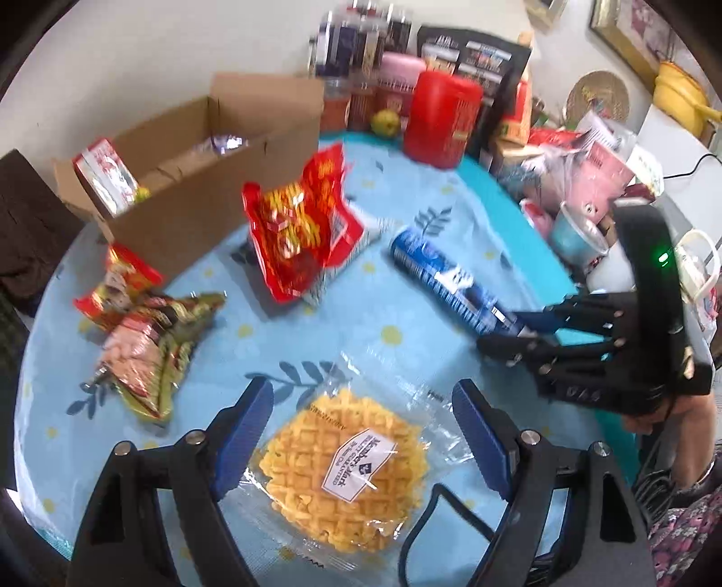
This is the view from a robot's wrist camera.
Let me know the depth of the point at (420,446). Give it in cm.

The point at (420,446) sits about 13.1 centimeters away.

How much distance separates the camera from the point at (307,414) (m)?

About 0.135 meters from the camera.

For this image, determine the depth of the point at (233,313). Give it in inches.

7.5 inches or so.

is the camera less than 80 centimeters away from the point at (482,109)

Yep.

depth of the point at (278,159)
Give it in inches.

Depth: 8.8 inches.

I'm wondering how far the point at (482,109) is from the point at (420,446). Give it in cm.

approx 50.7 centimeters

